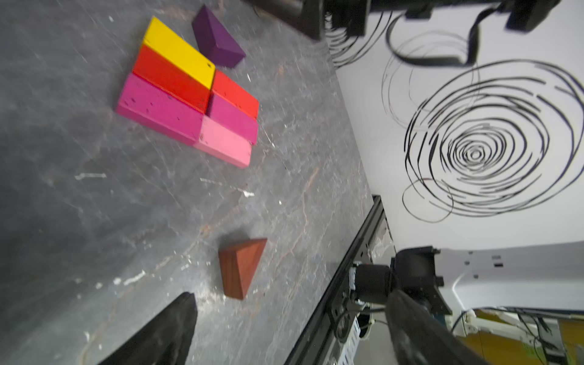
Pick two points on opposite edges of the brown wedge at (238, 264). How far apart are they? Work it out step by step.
True size ≈ 3.9 cm
Edge pixels: (218, 257), (256, 270)
Size in pixels = √((256 - 218)² + (270 - 257)²) = 40 px
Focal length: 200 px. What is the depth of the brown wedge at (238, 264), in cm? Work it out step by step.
Depth = focal length × true size / size in pixels = 200 × 3.9 / 40 = 19.5 cm
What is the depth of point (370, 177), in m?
0.625
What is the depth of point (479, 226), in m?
0.519
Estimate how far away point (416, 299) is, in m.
0.299
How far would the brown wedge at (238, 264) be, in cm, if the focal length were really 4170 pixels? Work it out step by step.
Depth = focal length × true size / size in pixels = 4170 × 3.9 / 40 = 406.6 cm
